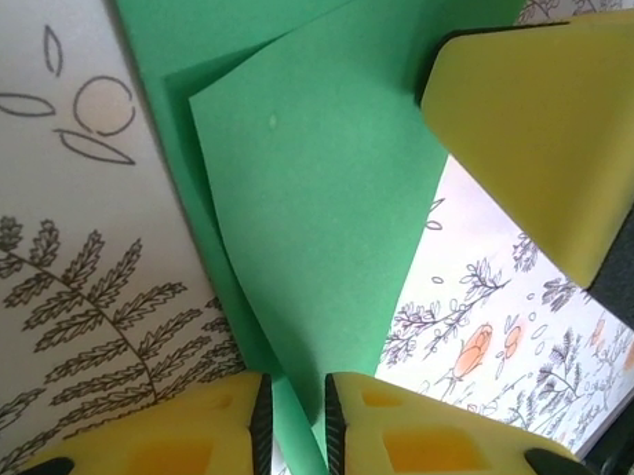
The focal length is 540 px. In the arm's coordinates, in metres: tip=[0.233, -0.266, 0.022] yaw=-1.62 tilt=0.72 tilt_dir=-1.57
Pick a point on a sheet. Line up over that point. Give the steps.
Sheet: at (324, 128)
Where the gripper would land: (276, 377)
Offset right in the image ≈ 0.012 m
Offset up in the image ≈ 0.045 m
Image right, in the arm's axes = (cos(yaw), sin(yaw)) = (cos(-1.62), sin(-1.62)) = (-0.049, -0.999)
Image up, in the arm's axes = (-sin(yaw), cos(yaw)) = (0.999, -0.049)
Move = offset right × image right + offset up × image up = 0.012 × (-0.049, -0.999) + 0.045 × (0.999, -0.049) = (0.044, -0.014) m
New position = tip + move = (0.233, -0.266) + (0.044, -0.014) = (0.277, -0.280) m
Length of the move = √(0.044² + (-0.014)²) = 0.046 m
Lined up to begin with (within 0.02 m)? 0.046 ≥ 0.02, so no
